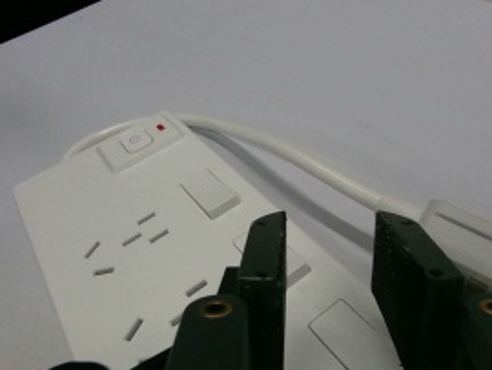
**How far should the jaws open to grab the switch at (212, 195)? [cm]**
1.3 centimeters

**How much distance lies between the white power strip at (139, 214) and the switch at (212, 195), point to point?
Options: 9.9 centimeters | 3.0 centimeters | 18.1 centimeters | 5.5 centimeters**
3.0 centimeters

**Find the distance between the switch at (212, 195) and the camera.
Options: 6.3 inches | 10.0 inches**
6.3 inches

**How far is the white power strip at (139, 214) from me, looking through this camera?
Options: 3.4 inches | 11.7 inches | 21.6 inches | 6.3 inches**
6.3 inches

